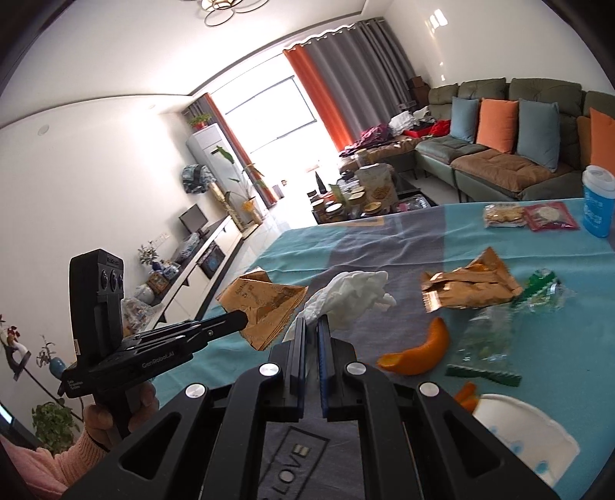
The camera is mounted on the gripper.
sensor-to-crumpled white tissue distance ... 5in
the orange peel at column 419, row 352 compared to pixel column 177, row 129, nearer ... the orange peel at column 419, row 352
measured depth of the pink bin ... can't see any pink bin
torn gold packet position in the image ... column 473, row 285
